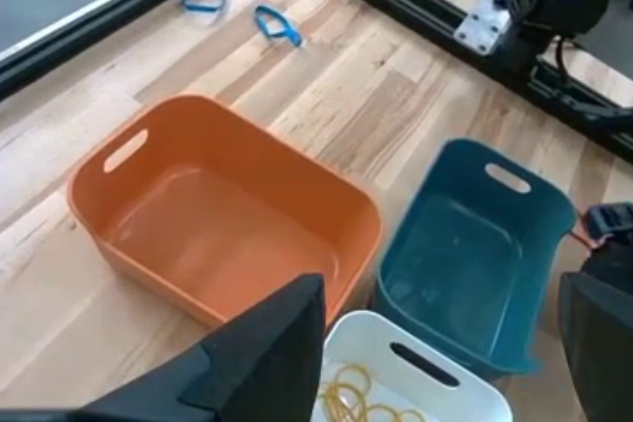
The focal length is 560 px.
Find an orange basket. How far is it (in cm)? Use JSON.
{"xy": [217, 215], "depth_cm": 48.2}
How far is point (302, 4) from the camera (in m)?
0.70
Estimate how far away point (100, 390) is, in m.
0.38
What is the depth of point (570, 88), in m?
0.75
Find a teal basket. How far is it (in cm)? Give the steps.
Location: (465, 266)
Opposite edges: (405, 218), (543, 294)
Span in pixels = √((543 − 405)² + (294 − 218)²) = 158 px
Real span ≈ 14.6 cm
Distance = focal length × real span ÷ span in pixels = 560 × 14.6 ÷ 158 = 51.7 cm
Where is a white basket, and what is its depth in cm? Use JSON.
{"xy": [465, 407], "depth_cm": 41.3}
